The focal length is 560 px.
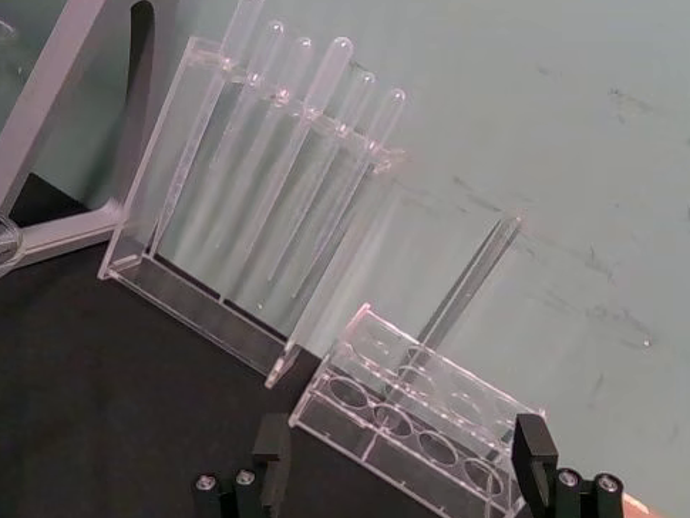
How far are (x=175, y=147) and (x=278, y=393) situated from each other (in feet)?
0.62

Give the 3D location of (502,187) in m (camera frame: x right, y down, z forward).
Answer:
(0.111, -0.051, 0.388)

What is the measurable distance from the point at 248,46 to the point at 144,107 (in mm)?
102

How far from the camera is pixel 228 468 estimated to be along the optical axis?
0.32m

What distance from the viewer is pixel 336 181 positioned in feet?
1.39

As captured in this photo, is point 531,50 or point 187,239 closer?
point 531,50

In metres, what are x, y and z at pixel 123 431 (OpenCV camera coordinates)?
(-0.120, 0.094, 0.311)

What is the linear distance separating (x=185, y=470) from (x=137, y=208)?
0.19 meters

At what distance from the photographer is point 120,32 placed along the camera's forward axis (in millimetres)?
450

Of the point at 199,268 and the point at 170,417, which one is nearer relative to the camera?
the point at 170,417

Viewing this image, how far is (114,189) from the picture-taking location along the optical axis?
0.47m

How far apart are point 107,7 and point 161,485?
0.886 ft

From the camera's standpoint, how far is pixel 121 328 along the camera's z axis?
381 mm

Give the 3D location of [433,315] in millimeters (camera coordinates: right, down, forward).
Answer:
(68, 43, 426)

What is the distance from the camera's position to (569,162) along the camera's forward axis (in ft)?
1.21

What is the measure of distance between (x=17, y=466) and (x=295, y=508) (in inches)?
5.54

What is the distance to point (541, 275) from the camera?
0.39 meters

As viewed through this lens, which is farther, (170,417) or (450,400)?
(450,400)

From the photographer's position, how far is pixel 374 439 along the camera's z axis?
15.58 inches

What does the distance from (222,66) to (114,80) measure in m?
0.15

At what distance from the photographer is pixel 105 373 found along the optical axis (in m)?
0.34
